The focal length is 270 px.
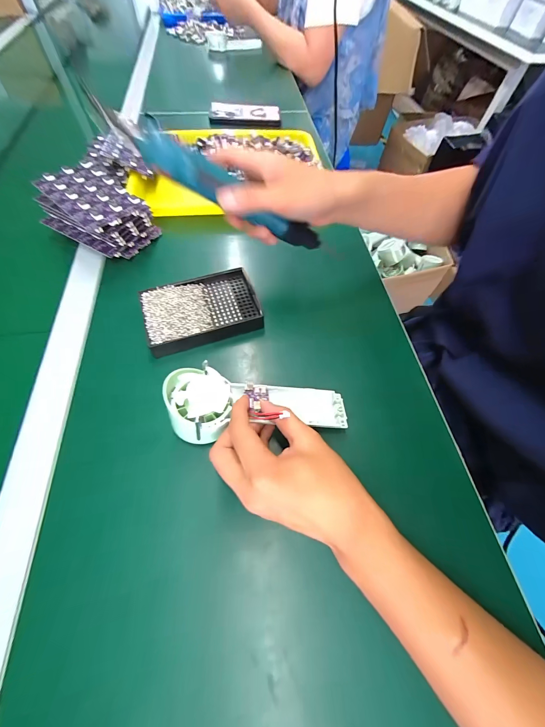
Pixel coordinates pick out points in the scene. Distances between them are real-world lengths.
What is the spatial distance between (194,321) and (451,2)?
5.771 feet

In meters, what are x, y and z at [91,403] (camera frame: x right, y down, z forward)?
(-0.299, 0.067, 0.445)

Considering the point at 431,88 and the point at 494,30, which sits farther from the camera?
the point at 431,88

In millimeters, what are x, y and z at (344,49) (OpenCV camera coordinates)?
(197, -854, 732)

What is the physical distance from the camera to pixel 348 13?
0.878 metres

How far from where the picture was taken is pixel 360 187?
28.0cm

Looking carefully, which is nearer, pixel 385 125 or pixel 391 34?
pixel 391 34

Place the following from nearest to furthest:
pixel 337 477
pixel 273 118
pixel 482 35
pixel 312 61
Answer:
pixel 337 477, pixel 273 118, pixel 312 61, pixel 482 35

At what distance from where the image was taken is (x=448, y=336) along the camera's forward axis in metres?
0.366

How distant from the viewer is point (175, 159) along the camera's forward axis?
0.255 m

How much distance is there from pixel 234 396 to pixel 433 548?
0.720ft

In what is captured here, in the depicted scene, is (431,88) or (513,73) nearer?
(513,73)

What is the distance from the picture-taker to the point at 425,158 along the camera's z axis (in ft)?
4.001

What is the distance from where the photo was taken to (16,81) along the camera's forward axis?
3.282 feet

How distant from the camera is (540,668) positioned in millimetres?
172

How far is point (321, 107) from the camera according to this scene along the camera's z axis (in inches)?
33.83

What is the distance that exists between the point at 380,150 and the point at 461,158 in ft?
2.724

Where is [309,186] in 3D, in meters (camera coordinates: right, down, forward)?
(0.037, -0.177, 0.269)

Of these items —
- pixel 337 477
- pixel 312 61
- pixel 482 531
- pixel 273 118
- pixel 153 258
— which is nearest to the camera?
pixel 337 477

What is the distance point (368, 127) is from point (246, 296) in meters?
1.965

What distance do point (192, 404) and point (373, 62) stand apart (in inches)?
45.73

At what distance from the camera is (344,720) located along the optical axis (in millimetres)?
408

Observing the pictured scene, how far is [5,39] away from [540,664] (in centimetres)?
153.8
